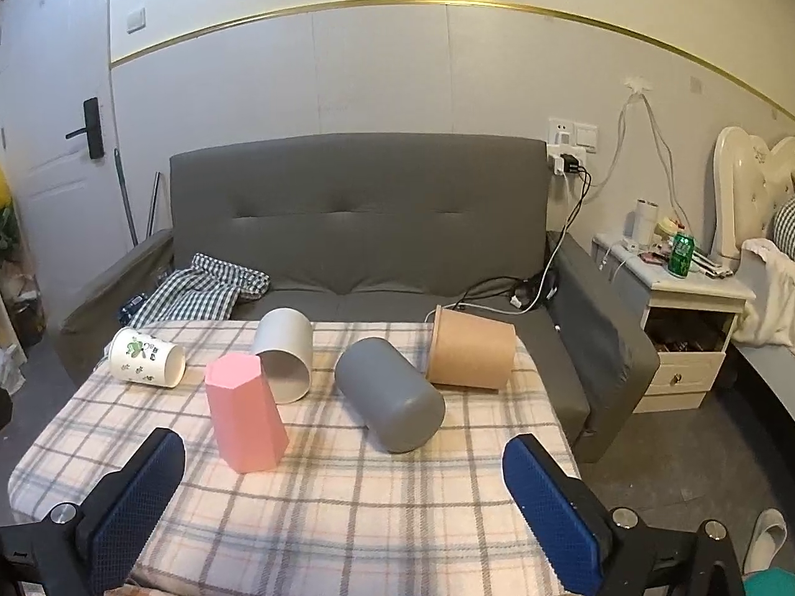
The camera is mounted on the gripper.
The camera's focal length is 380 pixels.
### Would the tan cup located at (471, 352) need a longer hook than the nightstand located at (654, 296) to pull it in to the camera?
no

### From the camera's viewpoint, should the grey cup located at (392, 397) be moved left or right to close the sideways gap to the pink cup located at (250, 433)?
left

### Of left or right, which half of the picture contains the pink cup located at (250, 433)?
left

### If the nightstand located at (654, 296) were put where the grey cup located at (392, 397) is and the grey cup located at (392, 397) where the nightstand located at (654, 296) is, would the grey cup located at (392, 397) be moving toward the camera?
no

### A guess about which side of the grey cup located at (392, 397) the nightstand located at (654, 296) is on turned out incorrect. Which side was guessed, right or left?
left

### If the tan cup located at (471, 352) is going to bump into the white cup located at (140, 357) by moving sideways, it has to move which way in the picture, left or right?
left

